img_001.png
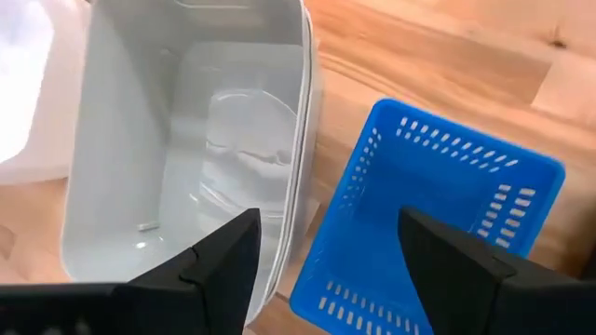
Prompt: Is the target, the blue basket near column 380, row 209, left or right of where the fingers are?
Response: Right

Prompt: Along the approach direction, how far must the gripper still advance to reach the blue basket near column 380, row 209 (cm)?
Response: About 13 cm

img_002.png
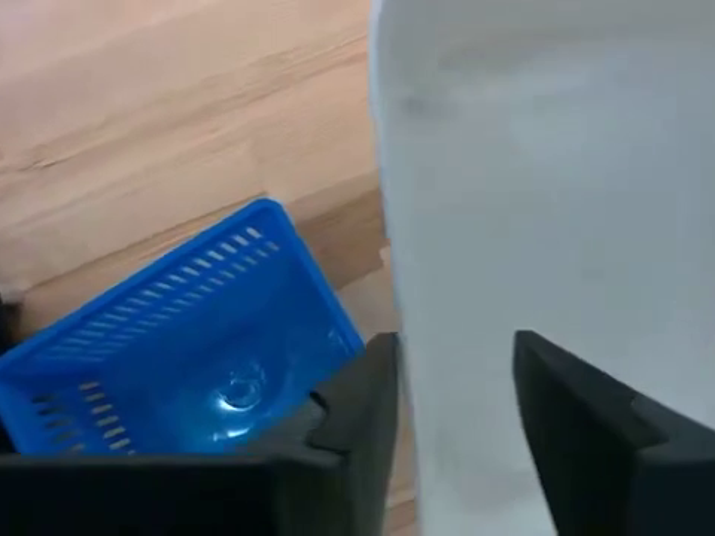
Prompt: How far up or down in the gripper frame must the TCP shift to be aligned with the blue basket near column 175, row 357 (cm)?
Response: 8 cm down

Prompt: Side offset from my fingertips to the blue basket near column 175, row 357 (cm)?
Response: 15 cm left

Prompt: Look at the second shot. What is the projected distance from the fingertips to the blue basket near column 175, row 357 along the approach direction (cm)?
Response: About 14 cm

